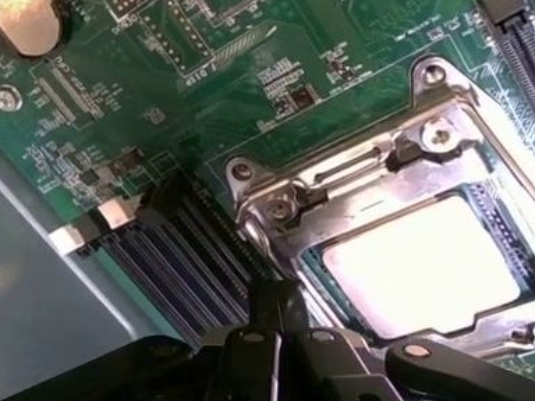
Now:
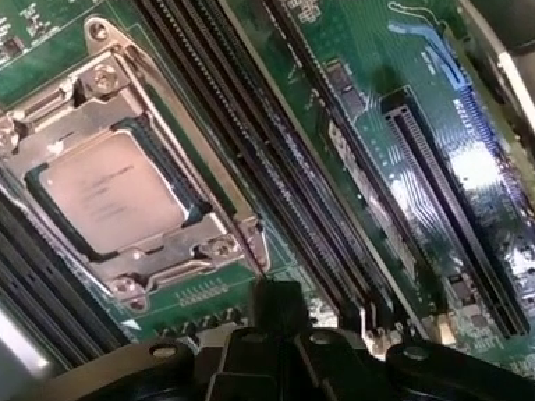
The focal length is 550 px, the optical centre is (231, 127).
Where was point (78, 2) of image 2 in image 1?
[409, 39]
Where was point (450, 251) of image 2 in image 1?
out of view
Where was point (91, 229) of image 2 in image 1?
[378, 311]
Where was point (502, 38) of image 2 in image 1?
out of view
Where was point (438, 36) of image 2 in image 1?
out of view
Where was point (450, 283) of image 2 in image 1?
out of view
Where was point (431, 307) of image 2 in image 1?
out of view
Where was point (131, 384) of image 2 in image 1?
on the gripper
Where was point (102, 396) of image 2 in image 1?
on the gripper
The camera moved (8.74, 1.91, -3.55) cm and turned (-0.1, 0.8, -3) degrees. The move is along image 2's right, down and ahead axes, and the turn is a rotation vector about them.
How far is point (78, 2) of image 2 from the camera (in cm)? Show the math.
In image 1: (409, 39)
Lens distortion: small
Corrected for the turn = (409, 39) rotated by (0.1, -0.8, 3) degrees = (405, 48)
Parallax in x = 405 − 78 = 327 px
Pixels from centre = 405 − 231 = 174 px
Depth = (focal length × move right − pixels from centre × move ahead) ÷ parallax = (550 × 8.74 − 174 × (-3.55)) ÷ 327 = (4807 − (-617.7)) ÷ 327 = 5424.7 ÷ 327 = 16.6 cm
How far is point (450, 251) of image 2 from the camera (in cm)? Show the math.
In image 1: out of view, so can't triangulate
Depth ≈ 17.6 cm
